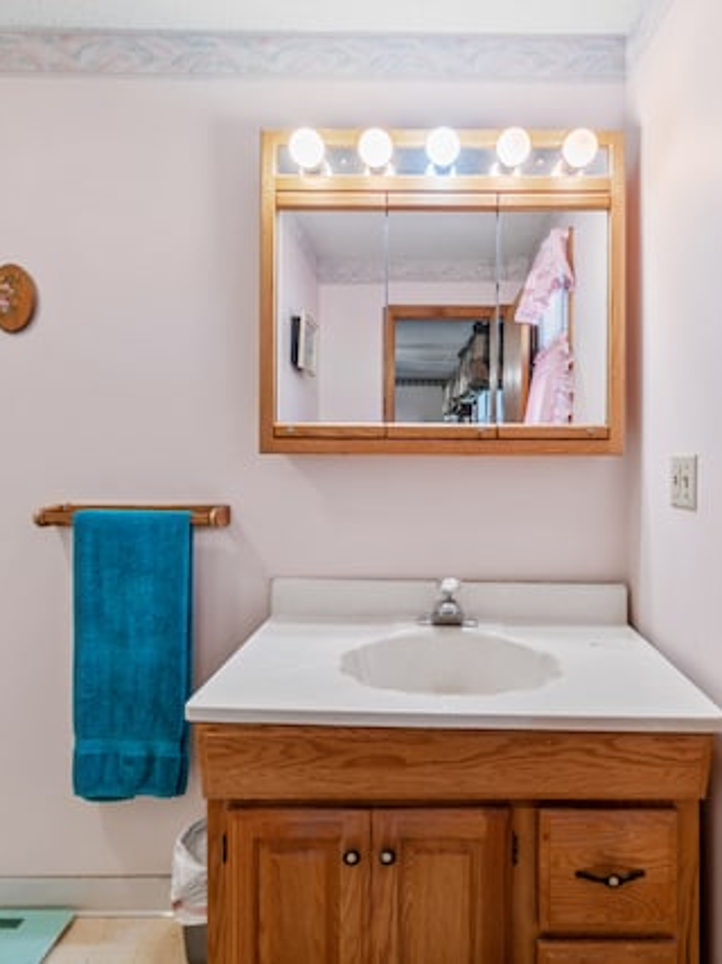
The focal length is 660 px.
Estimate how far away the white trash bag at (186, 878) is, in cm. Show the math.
Opposite edges: (192, 822), (192, 926)
True span ≈ 23.2 cm
Span in the image = 926 − 822 = 104 px
Distance = focal length × true span ÷ span in the image = 660 × 23.2 ÷ 104 = 147.2 cm
